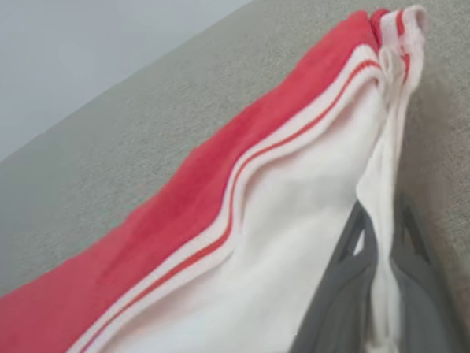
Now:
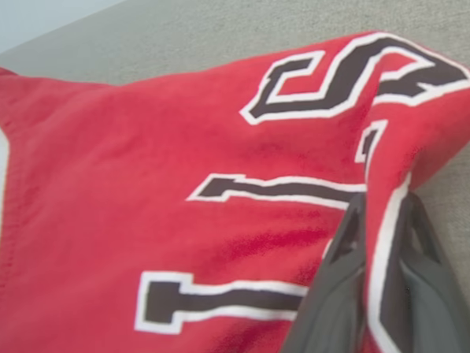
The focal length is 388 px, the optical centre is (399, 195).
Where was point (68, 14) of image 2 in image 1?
out of view
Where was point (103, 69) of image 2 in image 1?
out of view
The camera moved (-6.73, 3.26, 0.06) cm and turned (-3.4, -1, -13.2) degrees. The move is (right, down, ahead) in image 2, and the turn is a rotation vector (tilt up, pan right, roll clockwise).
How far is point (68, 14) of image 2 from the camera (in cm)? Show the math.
In image 1: out of view, so can't triangulate
Depth by eye ≈ 55.2 cm
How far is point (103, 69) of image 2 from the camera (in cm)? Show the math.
In image 1: out of view, so can't triangulate
Depth by eye ≈ 24.4 cm
